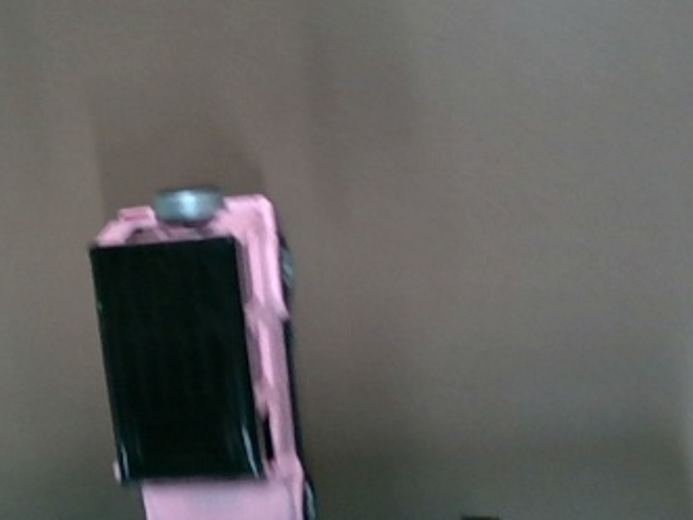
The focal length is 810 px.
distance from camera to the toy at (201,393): 219 mm
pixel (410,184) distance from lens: 252 mm
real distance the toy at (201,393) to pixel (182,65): 104 mm
